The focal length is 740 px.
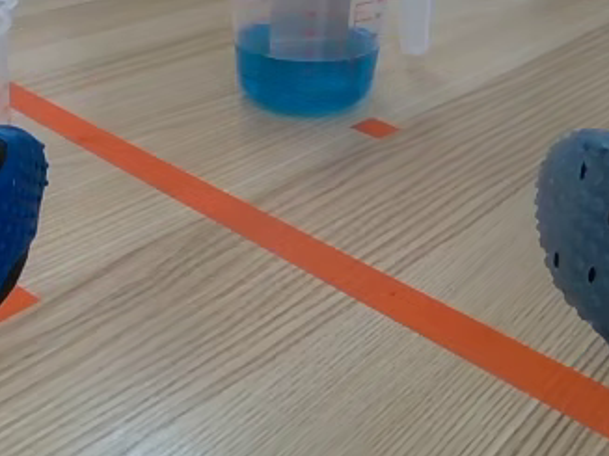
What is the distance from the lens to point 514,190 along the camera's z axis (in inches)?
13.98

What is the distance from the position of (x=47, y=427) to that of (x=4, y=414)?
14 millimetres

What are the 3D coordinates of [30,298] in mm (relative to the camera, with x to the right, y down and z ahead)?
(-98, 26, 257)

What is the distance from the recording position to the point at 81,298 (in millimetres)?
260

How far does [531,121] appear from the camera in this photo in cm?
42.6

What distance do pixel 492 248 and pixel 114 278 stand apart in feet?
0.500

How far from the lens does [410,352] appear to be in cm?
25.3

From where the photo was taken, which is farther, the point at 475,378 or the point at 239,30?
the point at 239,30

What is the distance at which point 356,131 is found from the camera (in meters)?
0.402

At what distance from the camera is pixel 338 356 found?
0.815 ft

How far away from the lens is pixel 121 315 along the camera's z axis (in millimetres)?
254

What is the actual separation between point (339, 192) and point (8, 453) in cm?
18.9

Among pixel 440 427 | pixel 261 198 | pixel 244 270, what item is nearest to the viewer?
pixel 440 427

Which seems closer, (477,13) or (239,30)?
(239,30)

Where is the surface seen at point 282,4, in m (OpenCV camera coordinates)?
(-0.012, -0.118, 0.378)

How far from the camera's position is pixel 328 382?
23.8cm

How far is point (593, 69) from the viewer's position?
0.514 meters

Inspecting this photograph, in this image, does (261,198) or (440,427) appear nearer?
(440,427)

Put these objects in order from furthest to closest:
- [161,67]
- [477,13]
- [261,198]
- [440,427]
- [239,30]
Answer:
[477,13], [161,67], [239,30], [261,198], [440,427]

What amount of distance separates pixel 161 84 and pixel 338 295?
0.228 metres

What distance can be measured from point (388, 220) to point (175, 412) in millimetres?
139

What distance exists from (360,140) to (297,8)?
0.077m

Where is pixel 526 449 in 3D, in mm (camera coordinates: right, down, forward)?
(62, 63, 221)
